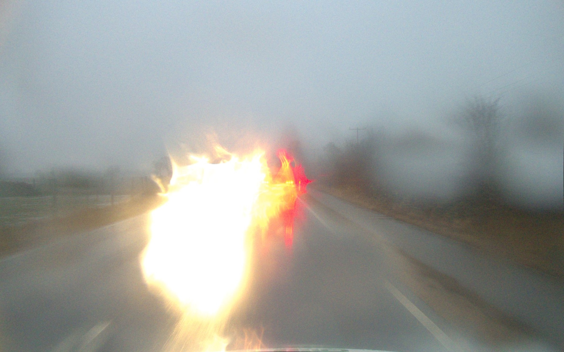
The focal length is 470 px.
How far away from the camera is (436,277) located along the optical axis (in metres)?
7.73

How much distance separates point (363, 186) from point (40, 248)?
26843 millimetres

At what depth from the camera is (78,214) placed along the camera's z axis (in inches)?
881

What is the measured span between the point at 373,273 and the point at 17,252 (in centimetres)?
799

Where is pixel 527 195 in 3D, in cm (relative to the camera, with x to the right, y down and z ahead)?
(700, 62, 1377)

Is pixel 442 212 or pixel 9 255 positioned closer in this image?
pixel 9 255

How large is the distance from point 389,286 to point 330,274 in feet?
3.27

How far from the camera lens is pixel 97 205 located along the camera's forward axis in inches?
987

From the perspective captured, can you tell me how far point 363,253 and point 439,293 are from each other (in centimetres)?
269

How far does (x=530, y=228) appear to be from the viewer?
39.7 ft

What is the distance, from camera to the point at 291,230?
2111cm

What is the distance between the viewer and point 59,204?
2049 centimetres

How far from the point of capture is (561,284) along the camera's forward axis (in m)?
7.54

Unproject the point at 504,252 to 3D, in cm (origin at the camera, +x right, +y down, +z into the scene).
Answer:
(478, 167, 1042)

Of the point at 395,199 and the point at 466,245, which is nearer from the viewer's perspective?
the point at 466,245

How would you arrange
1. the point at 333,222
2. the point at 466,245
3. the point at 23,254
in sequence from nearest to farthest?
the point at 23,254
the point at 466,245
the point at 333,222

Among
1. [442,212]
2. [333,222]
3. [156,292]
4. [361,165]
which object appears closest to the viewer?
[156,292]

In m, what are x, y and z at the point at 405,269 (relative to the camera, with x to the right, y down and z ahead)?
(2.09, 1.61, 8.32)

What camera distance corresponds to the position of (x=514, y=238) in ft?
40.1

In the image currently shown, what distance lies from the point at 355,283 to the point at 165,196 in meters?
35.5

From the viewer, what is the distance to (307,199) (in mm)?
21127

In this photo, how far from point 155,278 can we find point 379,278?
10.9 feet

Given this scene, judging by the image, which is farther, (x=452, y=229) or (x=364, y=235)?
(x=452, y=229)
